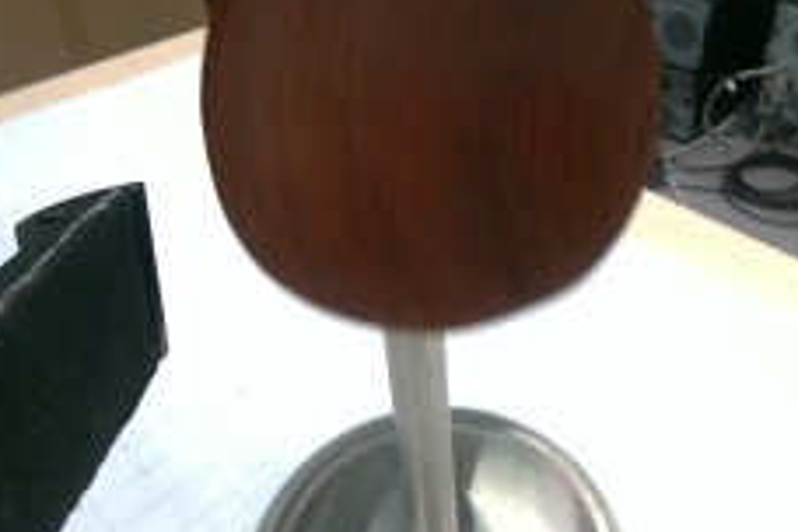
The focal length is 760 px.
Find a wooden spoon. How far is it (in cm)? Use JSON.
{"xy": [428, 92], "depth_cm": 12.3}
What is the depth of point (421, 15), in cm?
11.5
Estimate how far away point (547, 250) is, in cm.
14.2
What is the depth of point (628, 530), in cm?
30.0
